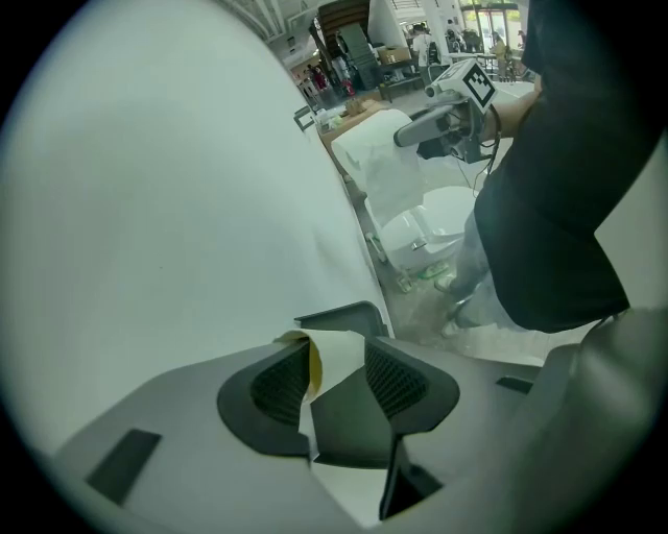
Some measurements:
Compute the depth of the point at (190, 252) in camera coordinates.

It's about 10.4 centimetres away.

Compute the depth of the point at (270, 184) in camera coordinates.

It's about 26.5 centimetres away.

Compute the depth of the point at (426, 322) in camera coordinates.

It's about 97.9 centimetres away.

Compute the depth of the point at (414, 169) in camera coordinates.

It's about 20.6 centimetres away.

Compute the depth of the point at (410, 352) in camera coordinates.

It's about 7.8 centimetres away.

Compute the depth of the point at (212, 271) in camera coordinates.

It's about 11.9 centimetres away.

